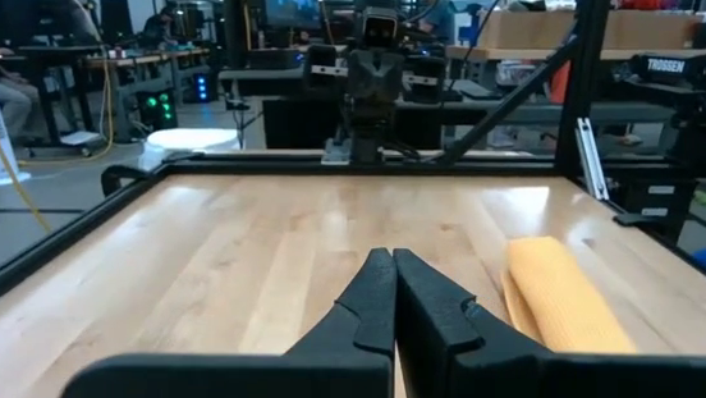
> If I drew a straight line from pixel <234, 309> to pixel <187, 210>, how long would it be? (Unit: cm)
29.3
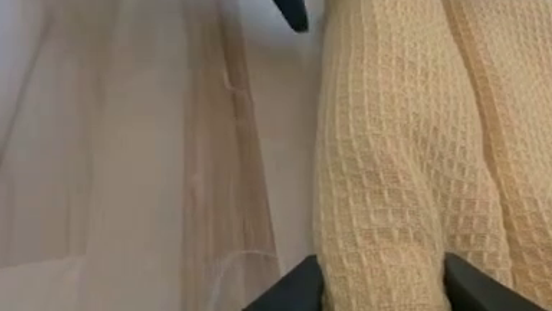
> If I drew a straight line from pixel <397, 3> to pixel <500, 265>, how long would it be? (Unit: cm)
8.8
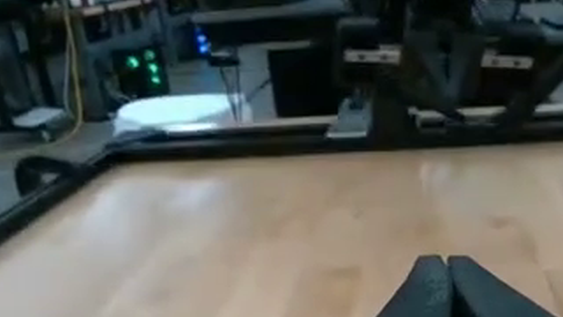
> If I drew a straight line from pixel <533, 166> to pixel <301, 265>, how long would it be? (Unit: cm)
31.5
